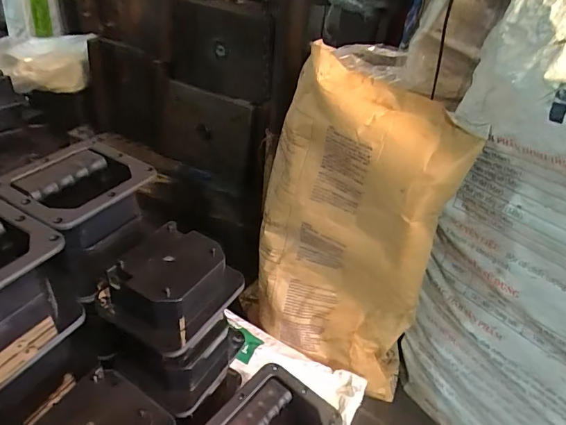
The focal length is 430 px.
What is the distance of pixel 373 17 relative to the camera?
1.079 meters

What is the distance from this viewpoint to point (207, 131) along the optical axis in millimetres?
1355

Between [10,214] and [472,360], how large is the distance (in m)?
0.739

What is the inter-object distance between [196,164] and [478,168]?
0.954m

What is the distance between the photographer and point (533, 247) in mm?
618

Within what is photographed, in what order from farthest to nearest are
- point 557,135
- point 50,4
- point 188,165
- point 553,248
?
point 50,4 > point 188,165 > point 553,248 > point 557,135

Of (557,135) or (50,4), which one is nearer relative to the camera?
(557,135)

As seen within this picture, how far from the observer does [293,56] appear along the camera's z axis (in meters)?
1.135

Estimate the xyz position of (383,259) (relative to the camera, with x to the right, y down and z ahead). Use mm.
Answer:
(179, 83, 756)

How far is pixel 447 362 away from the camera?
807 millimetres

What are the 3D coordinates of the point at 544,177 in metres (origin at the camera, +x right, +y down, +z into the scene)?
(0.352, -0.047, 0.575)

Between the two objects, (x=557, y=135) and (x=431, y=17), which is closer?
(x=557, y=135)

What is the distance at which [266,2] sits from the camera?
116.9 centimetres

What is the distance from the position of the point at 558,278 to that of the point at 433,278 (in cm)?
23.2

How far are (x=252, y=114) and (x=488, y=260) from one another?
2.622ft

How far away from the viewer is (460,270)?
0.745 metres

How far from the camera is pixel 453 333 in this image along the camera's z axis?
0.784 m

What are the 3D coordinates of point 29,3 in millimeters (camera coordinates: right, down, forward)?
(-1150, -946, 1939)

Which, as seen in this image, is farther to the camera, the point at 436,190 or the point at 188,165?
the point at 188,165

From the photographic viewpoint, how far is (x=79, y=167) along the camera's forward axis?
1.808ft

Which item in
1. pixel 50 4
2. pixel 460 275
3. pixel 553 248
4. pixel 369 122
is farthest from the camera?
pixel 50 4

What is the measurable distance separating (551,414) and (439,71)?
24.28 inches

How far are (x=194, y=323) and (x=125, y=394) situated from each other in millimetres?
118
